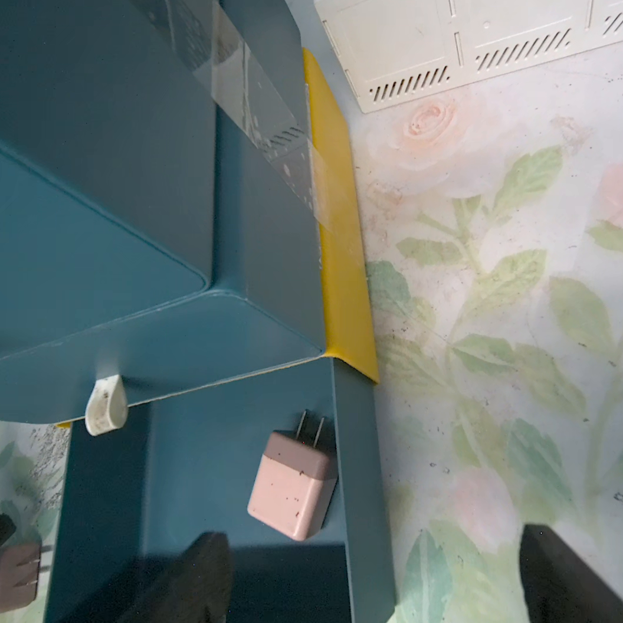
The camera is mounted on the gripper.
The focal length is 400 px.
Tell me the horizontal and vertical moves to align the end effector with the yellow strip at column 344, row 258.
Left 11 mm and up 12 mm

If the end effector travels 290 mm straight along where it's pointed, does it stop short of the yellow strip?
No

